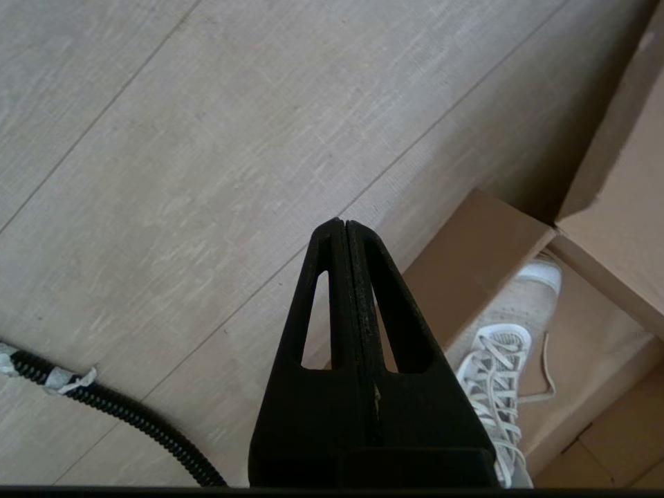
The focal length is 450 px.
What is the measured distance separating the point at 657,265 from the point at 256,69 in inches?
13.34

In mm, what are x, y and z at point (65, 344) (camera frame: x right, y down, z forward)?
(-267, 95, 430)

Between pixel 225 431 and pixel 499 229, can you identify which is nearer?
pixel 499 229

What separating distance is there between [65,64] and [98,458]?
0.408m

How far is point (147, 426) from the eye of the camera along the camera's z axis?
0.446 meters

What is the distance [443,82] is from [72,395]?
457 millimetres

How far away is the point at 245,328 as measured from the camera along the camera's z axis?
0.448 metres

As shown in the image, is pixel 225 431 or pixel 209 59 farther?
pixel 225 431

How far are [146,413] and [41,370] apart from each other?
11.1 cm

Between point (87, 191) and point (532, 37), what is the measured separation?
15.79 inches

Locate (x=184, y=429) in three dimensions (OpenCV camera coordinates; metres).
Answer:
(-0.164, 0.199, 0.481)

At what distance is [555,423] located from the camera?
1.760 feet

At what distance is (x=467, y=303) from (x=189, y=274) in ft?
0.822

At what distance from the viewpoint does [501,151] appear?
41.5 centimetres

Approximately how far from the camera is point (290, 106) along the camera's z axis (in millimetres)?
380

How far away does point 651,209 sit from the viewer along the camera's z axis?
1.075ft

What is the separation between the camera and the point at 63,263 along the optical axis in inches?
15.85

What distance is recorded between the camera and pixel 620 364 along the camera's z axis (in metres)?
0.519

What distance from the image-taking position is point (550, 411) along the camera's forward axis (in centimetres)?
52.9

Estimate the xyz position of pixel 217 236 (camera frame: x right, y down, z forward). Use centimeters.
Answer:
(-10.7, -1.2, 41.2)
